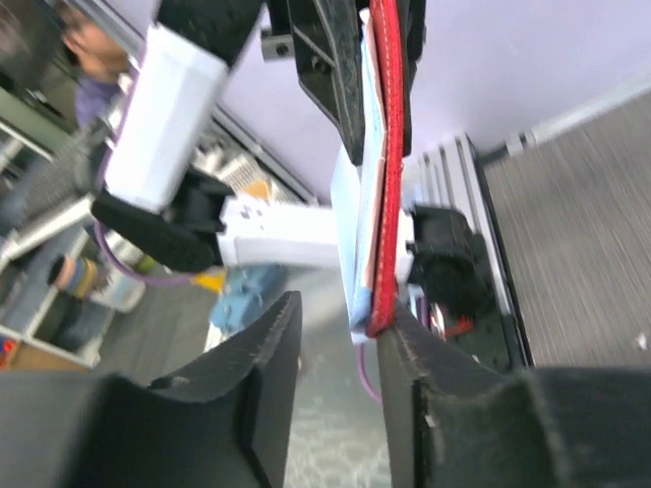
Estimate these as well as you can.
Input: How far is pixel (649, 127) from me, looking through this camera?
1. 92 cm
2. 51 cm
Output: 2
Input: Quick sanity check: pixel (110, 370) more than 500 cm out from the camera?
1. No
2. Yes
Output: 1
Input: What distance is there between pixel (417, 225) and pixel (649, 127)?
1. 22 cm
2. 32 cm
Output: 2
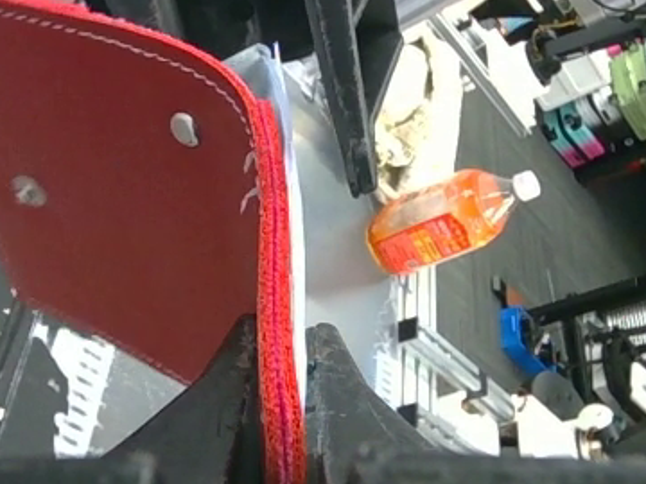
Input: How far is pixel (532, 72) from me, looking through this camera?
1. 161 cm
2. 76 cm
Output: 1
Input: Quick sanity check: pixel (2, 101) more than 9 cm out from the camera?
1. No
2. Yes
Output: 2
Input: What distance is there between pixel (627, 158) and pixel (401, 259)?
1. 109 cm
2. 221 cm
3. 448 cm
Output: 3
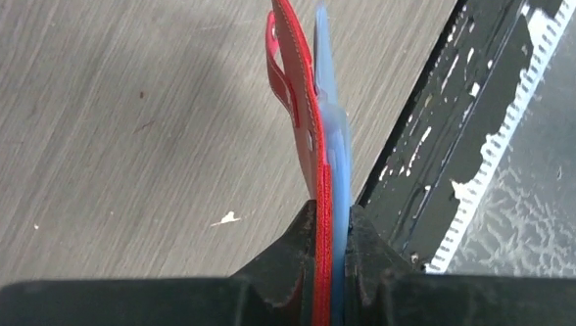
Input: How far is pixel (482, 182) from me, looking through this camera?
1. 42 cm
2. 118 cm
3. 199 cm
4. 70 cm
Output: 1
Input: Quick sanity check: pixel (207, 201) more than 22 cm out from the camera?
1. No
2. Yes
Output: 2
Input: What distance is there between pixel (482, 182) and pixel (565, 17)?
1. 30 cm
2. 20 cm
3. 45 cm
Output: 2
